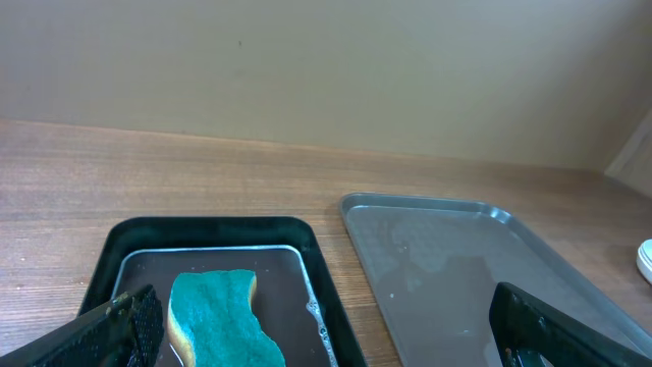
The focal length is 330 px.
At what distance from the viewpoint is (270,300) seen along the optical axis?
304mm

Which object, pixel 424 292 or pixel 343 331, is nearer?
pixel 343 331

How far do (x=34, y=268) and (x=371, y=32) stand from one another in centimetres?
54.6

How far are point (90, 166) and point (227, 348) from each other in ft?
1.15

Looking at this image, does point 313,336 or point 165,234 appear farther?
point 165,234

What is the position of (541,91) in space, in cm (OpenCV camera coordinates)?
(46.5, -20.0, 70.9)

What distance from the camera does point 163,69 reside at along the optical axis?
0.52m

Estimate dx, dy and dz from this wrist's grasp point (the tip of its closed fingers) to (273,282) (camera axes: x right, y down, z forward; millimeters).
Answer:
(-51, 63, 228)

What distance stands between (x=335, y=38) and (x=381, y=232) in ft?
1.10

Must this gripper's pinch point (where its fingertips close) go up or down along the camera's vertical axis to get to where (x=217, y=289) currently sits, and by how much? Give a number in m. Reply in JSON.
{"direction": "down", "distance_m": 0.052}

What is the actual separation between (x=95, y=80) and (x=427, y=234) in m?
0.55

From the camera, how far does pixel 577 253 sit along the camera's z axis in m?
0.50

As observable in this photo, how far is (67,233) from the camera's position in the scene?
12.97 inches

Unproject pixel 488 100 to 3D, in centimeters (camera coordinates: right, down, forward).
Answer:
(33.9, -17.5, 69.0)

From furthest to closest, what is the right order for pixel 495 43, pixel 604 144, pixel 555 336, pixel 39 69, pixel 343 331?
pixel 604 144 → pixel 495 43 → pixel 39 69 → pixel 343 331 → pixel 555 336

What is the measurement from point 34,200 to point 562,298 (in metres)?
0.62

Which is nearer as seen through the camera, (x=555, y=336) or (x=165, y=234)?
(x=555, y=336)

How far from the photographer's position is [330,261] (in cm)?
37.4

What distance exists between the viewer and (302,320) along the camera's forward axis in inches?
11.46

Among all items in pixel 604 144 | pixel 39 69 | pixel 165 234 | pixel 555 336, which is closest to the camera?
pixel 555 336

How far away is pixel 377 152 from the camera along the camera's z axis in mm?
687

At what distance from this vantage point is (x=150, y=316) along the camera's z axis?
0.09 meters

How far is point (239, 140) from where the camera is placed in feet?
1.98

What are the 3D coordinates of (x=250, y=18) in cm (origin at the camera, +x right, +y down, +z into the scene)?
(-11.9, -25.6, 51.0)

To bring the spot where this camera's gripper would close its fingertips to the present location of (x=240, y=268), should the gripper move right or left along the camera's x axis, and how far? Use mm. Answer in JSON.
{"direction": "left", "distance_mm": 85}

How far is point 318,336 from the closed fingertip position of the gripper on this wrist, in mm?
209

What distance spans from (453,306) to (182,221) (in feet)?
0.96
